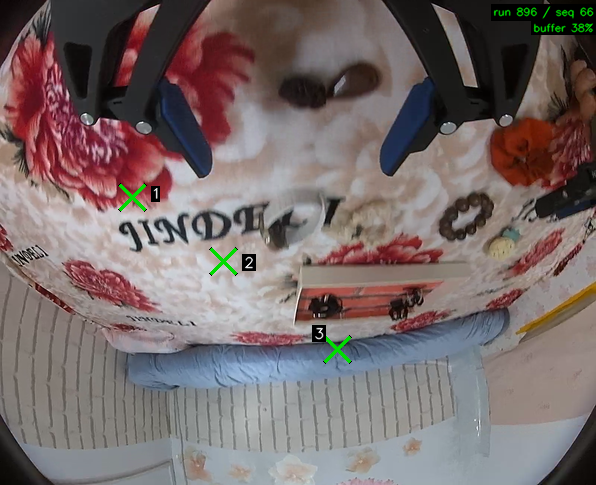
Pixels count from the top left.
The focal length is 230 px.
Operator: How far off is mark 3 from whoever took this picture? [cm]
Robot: 85.9
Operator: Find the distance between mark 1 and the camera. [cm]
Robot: 19.3
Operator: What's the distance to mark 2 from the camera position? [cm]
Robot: 31.1
